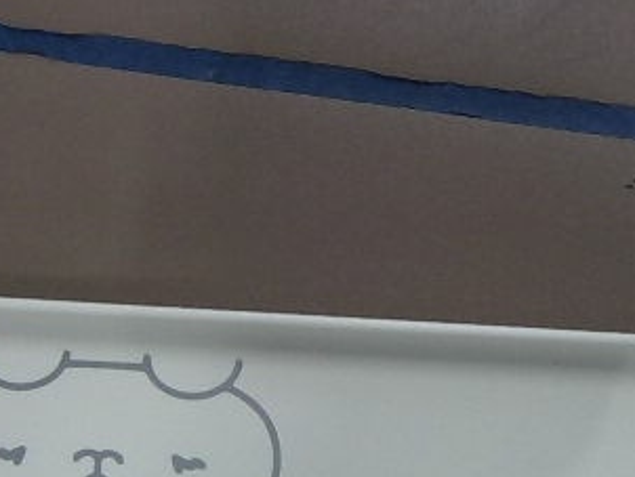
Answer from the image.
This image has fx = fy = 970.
Q1. Estimate the distance from the camera to the point at [95, 162].
A1. 28.8 cm

Q2. Estimate the distance from the camera to the point at [631, 61].
A2. 28.4 cm

Q3. How far away does the point at [64, 177] sit from the point where this was shot?
A3. 28.8 cm

Q4. Could you work out the distance between the point at [390, 360] and the point at [95, 162]?
A4. 10.4 cm

Q5. distance the point at [64, 177] and the point at [631, 61]
A5. 17.1 cm

Q6. How far from the camera would you say the point at [390, 360] is?
A6. 27.8 cm

